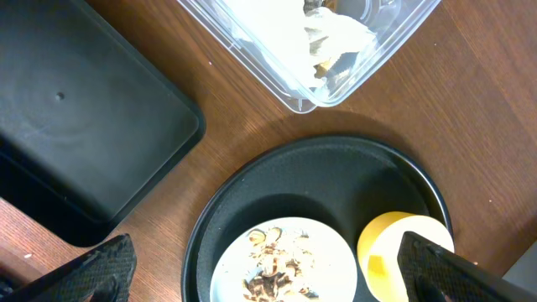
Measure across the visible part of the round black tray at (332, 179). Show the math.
Physical size ≈ 30.5 cm
Opposite edges: (190, 239), (424, 172)
Size in the image = √((424 - 190)² + (239 - 172)²) = 243 px
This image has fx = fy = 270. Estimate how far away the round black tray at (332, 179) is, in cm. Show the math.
Depth = focal length · physical size / size in the image = 270 · 30.5 / 243 = 33.9 cm
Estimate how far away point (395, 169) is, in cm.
35.9
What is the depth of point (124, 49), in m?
0.284
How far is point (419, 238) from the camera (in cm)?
8.5
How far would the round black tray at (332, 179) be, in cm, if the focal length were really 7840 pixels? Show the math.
Depth = focal length · physical size / size in the image = 7840 · 30.5 / 243 = 984.0 cm
